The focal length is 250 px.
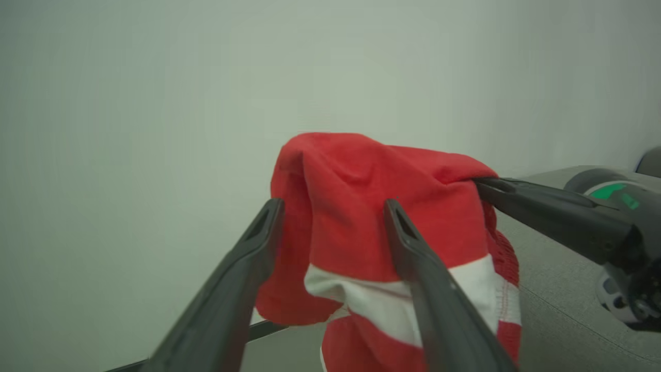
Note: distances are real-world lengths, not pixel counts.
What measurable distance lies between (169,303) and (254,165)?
0.359 metres

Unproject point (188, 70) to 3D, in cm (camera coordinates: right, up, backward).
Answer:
(-23.4, 20.6, -40.1)

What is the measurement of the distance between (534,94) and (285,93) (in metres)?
0.757

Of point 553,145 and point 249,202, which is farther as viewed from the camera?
point 553,145

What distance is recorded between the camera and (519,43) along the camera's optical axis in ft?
2.079

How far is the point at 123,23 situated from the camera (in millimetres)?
343

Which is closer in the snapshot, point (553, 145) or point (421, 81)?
point (421, 81)

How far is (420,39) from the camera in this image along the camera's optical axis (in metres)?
0.535

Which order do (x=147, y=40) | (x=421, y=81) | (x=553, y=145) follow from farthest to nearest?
1. (x=553, y=145)
2. (x=421, y=81)
3. (x=147, y=40)

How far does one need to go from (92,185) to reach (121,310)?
0.891ft

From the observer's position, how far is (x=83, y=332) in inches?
18.67

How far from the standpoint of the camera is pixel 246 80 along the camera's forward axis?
1.448 ft

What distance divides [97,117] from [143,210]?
17.1 cm

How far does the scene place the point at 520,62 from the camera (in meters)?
0.661

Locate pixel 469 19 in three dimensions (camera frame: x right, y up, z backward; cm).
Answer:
(31.6, 40.4, -55.5)

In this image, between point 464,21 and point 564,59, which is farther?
point 564,59

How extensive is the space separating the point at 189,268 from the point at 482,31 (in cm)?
86.5

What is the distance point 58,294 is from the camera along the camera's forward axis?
17.07 inches

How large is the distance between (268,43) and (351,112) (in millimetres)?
211

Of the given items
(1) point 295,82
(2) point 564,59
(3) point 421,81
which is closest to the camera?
(1) point 295,82

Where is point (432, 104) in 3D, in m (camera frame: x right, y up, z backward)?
(0.252, 0.228, -0.620)

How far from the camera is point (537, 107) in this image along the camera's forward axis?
76.7 centimetres

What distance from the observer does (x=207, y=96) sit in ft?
1.402
